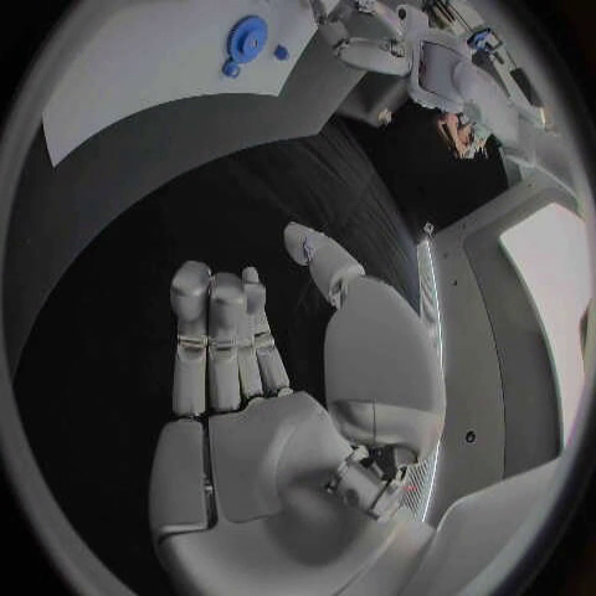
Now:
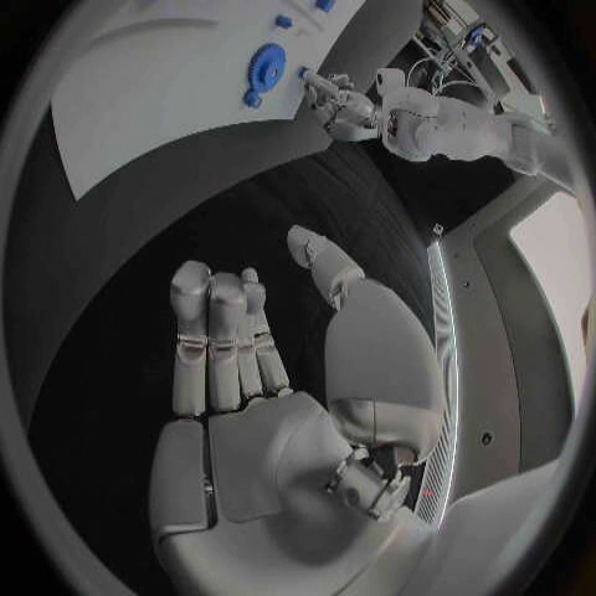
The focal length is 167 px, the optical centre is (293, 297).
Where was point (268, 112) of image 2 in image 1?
[250, 84]
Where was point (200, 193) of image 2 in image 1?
[177, 165]
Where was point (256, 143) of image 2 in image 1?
[238, 117]
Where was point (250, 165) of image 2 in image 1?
[232, 141]
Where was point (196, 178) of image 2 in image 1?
[173, 149]
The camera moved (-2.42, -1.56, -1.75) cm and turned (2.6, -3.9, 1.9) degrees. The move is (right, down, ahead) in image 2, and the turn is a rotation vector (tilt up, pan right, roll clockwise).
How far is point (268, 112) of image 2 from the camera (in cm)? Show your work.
Match in image 1: (250, 84)
Lens distortion: too large to triangulate
Depth by eye ≈ 22.9 cm
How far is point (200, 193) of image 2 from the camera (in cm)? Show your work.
Match in image 1: (177, 165)
Lens distortion: too large to triangulate
Depth by eye ≈ 26.0 cm
